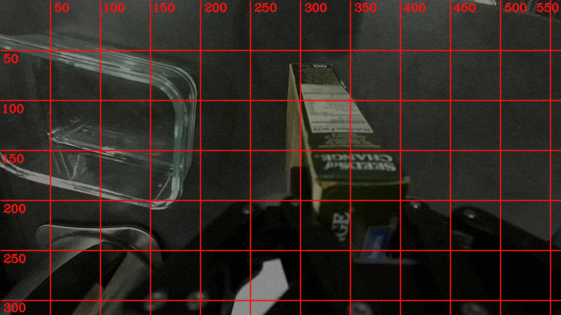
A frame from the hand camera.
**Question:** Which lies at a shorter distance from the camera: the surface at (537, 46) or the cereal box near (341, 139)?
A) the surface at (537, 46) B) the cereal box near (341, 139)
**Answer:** B

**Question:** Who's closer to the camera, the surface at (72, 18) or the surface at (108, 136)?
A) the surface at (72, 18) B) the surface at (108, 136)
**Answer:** A

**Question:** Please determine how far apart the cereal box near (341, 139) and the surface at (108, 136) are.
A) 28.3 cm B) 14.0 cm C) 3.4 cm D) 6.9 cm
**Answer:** A

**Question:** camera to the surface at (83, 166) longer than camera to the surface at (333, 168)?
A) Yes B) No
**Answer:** A

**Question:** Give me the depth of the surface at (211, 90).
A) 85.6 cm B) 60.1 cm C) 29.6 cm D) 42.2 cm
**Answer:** C

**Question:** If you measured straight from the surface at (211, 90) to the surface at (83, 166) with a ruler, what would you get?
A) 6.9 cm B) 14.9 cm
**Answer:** B

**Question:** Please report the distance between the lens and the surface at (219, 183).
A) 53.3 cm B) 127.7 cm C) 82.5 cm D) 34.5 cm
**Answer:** D

